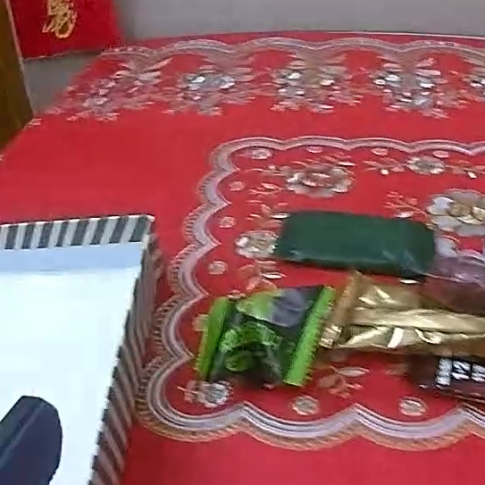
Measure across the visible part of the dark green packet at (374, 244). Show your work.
Real span: about 9.6 cm
Edges: (279, 232), (436, 252)
Span in pixels = sqrt((436 - 279)^2 + (252 - 232)^2) = 158 px
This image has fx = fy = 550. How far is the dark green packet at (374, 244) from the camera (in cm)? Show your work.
Distance = focal length * real span / span in pixels = 550 * 9.6 / 158 = 33.4 cm
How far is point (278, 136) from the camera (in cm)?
45.4
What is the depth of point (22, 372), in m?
0.26
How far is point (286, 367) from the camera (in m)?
0.23
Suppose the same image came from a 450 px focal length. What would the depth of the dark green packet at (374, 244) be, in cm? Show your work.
Distance = focal length * real span / span in pixels = 450 * 9.6 / 158 = 27.3 cm
